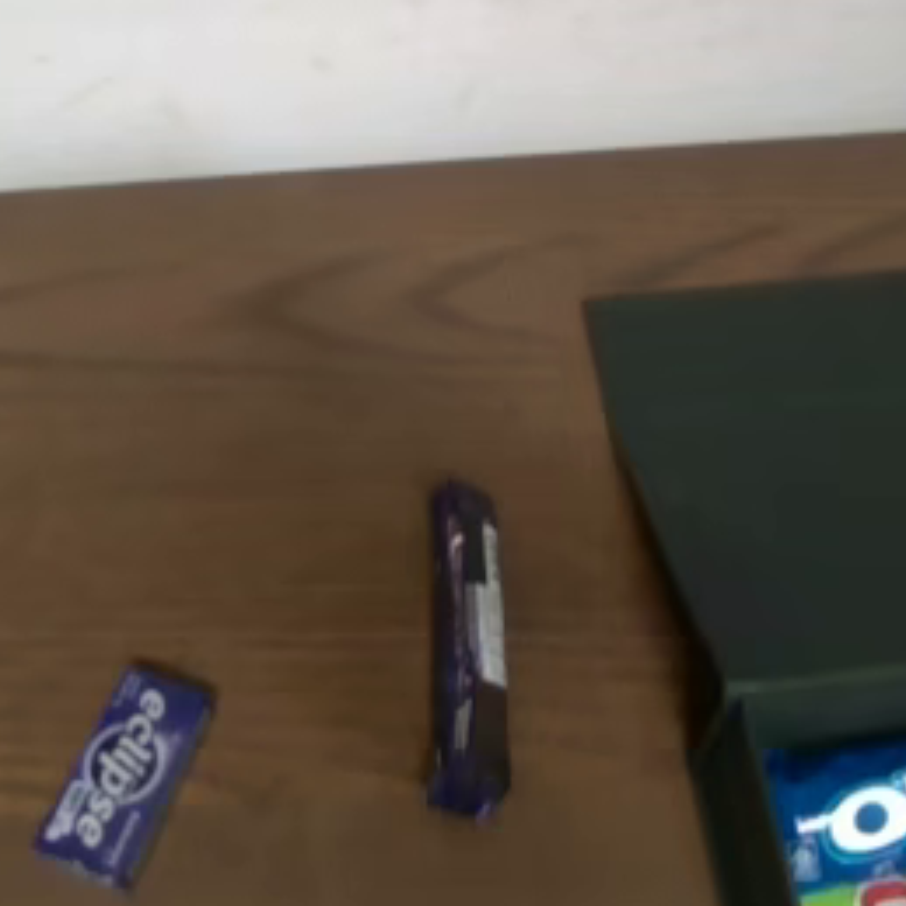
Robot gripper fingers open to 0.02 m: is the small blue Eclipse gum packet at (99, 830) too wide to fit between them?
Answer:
yes
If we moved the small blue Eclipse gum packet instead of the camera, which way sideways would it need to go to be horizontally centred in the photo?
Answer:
right
